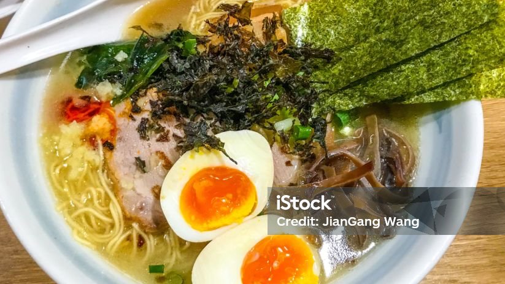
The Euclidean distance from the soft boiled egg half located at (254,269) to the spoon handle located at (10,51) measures 13.2 centimetres.
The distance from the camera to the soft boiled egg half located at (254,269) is 22.1 centimetres.
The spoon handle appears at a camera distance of 23.8 centimetres.
